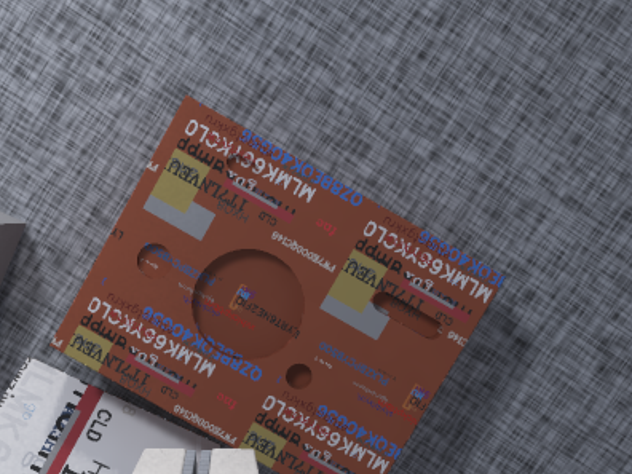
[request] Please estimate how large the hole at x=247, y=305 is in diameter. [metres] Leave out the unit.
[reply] 0.05
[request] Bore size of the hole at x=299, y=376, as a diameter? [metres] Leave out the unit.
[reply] 0.01
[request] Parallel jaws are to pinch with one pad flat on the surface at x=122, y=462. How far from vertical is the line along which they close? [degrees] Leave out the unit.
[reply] 39
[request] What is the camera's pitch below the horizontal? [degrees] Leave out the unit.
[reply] 86
